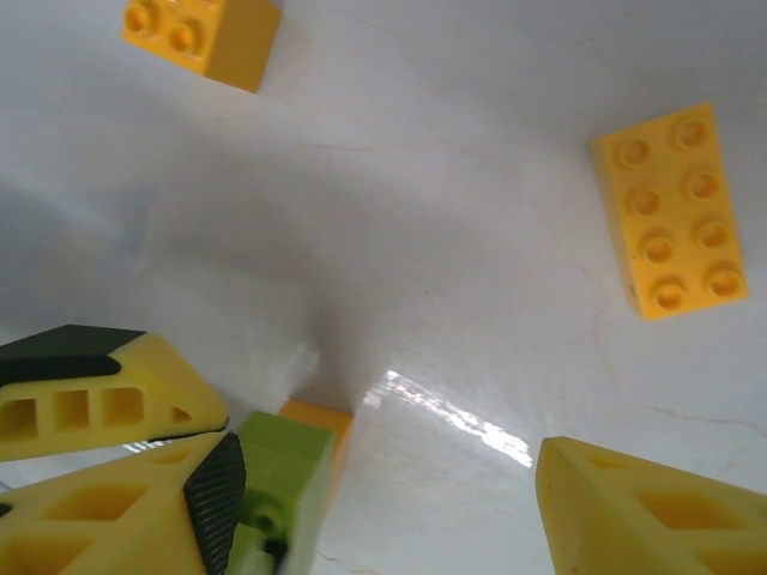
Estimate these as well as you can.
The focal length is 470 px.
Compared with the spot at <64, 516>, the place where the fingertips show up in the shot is higher.
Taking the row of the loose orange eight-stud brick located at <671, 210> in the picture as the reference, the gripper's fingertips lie below it.
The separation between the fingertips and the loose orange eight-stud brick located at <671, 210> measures 12.0cm.
